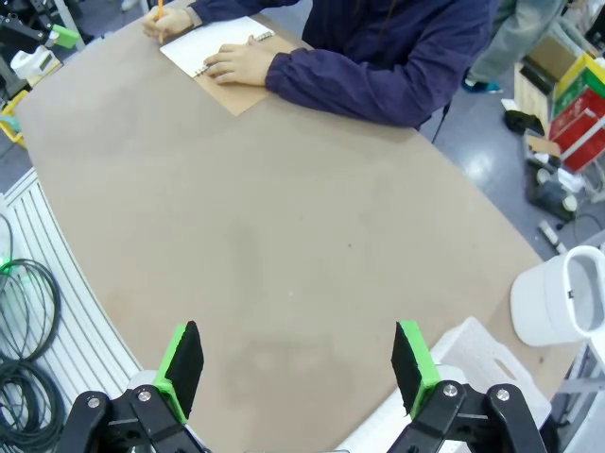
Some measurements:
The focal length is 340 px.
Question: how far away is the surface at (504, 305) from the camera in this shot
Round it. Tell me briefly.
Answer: I'd estimate 19 in.

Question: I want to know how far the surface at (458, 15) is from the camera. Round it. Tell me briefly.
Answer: The camera is 18 in from the surface at (458, 15).

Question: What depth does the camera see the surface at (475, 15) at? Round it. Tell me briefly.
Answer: Around 18 in.

